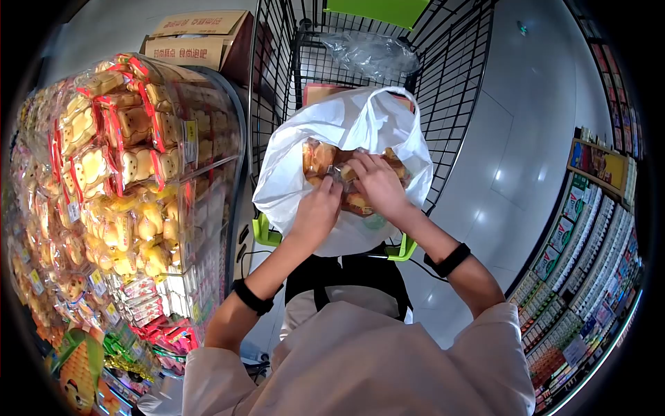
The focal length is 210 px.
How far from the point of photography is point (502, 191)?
1321 millimetres

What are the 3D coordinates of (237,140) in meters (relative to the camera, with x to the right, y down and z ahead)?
(-0.260, -0.198, 0.558)

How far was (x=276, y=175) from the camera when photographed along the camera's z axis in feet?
1.338

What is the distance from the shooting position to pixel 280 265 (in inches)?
12.12

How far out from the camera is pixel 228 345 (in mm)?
251

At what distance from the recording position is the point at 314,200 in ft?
1.121

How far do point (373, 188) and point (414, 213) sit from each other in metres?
0.078

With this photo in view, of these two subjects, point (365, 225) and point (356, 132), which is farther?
point (365, 225)

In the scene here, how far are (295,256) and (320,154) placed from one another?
239 mm

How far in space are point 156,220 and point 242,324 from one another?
0.248 m

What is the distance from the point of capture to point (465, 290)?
0.252 meters

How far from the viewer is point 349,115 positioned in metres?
0.363

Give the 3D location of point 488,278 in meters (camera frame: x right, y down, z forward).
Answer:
(0.237, 0.102, 0.235)

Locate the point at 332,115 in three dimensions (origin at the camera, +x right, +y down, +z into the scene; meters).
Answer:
(0.010, -0.171, 0.364)

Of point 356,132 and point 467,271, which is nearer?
point 467,271

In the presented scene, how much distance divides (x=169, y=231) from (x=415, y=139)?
48.6 cm

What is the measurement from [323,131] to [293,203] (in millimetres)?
141

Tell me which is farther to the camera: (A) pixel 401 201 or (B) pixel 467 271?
(A) pixel 401 201

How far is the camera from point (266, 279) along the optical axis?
0.294 metres

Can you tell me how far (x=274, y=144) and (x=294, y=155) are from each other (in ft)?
0.216

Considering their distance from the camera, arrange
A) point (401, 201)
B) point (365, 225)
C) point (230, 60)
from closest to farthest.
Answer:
point (401, 201)
point (365, 225)
point (230, 60)

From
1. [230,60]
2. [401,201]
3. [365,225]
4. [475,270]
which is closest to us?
[475,270]

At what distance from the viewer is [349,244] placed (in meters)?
0.400
